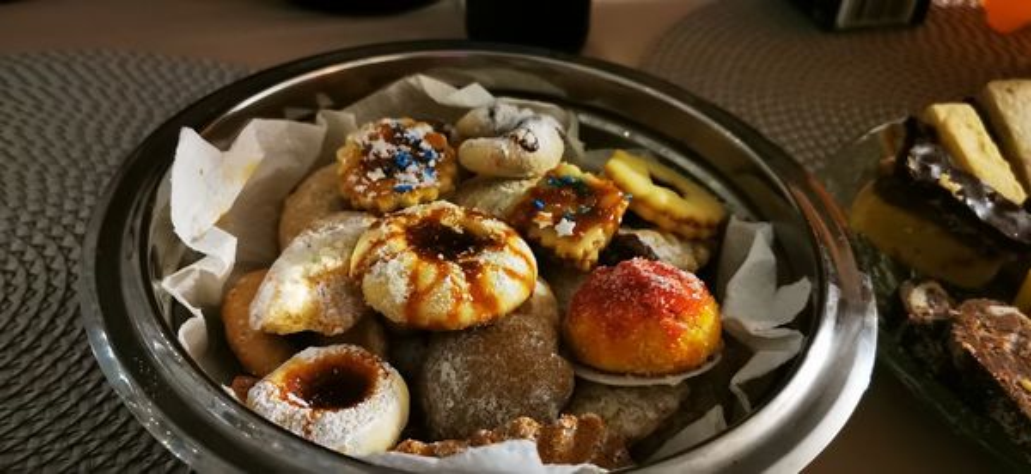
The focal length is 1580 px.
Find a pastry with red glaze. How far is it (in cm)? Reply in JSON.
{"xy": [643, 320], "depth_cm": 45.5}
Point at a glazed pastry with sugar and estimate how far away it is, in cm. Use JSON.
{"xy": [442, 267], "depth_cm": 45.5}
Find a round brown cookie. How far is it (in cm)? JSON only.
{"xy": [497, 371], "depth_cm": 44.8}
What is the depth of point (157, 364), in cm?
42.6
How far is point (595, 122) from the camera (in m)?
0.556
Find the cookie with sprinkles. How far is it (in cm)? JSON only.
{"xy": [571, 213], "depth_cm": 48.9}
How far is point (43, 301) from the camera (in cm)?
51.0
